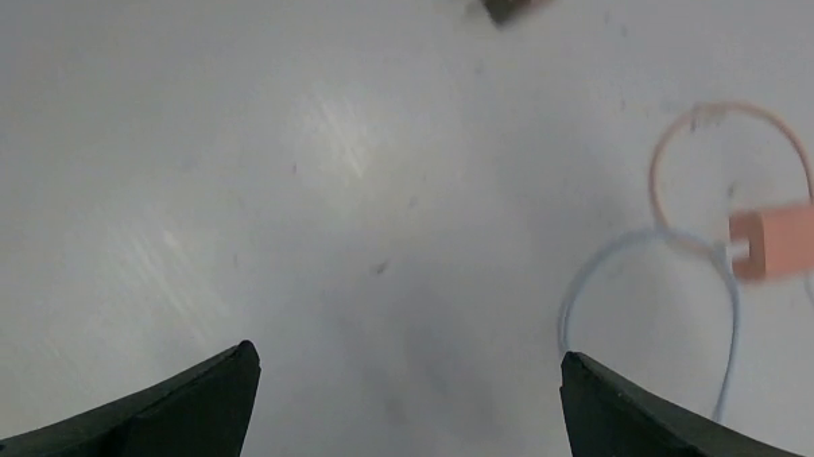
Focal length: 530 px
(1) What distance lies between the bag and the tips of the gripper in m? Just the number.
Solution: No bag visible
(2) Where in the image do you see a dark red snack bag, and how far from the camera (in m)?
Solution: No dark red snack bag in view
